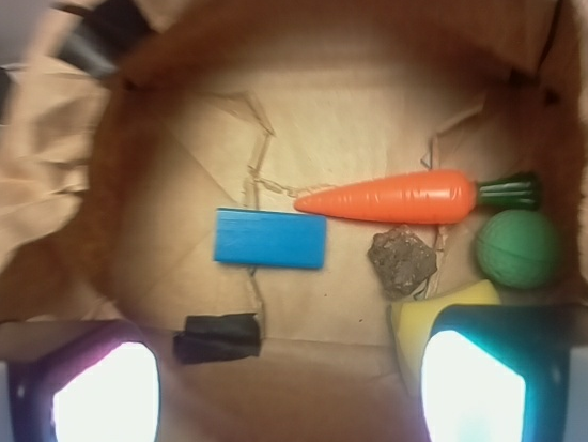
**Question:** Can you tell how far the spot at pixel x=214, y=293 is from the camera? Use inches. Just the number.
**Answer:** 8.5

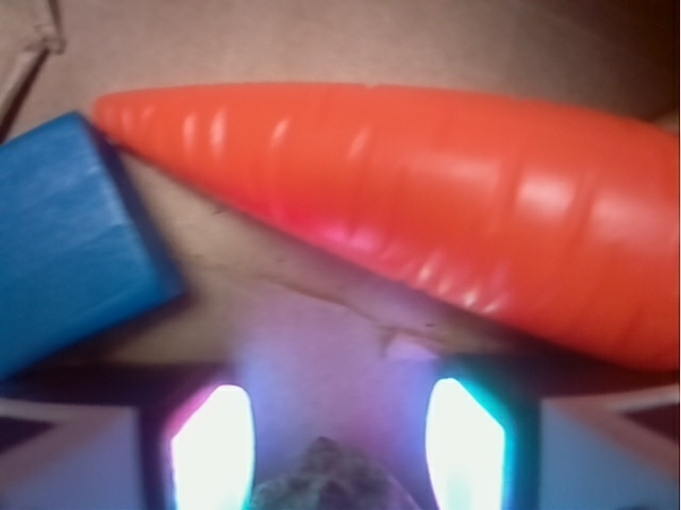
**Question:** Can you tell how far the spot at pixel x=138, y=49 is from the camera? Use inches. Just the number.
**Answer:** 2.6

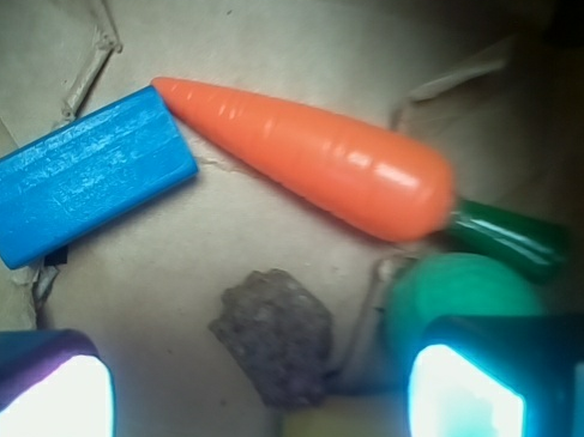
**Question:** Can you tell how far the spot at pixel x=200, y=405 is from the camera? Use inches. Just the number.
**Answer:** 5.1

